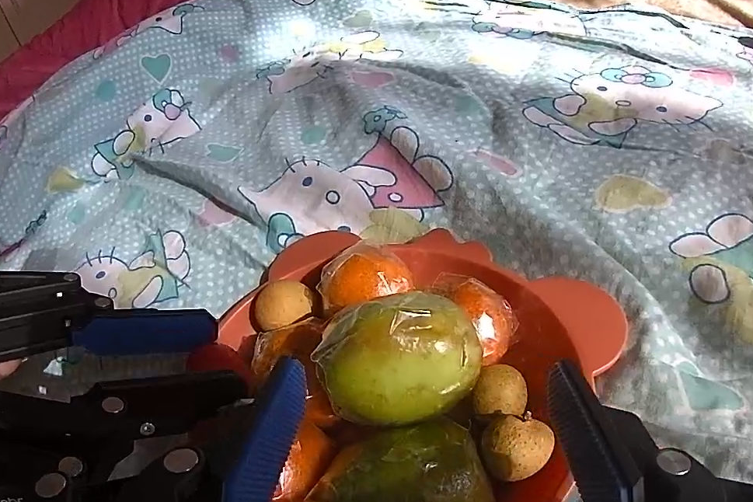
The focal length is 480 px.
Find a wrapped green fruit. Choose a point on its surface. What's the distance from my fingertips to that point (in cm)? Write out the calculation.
Where the fingertips would meet: at (429, 379), depth ~ 12.9 cm
Wrapped green fruit: at (399, 361), depth ~ 12.9 cm
Ahead = object depth - fingertip depth = 12.9 - 12.9 = 0.0 cm
Right of the fingertips ~ -0.8 cm
Down from the fingertips ~ -0.5 cm
Total distance = sqrt(ahead**2 + right**2 + down**2) = sqrt(0.0**2 + (-0.8)**2 + (-0.5)**2) = 0.9 cm
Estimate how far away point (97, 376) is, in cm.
19.8
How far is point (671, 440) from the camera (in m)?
0.128
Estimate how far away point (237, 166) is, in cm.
28.5
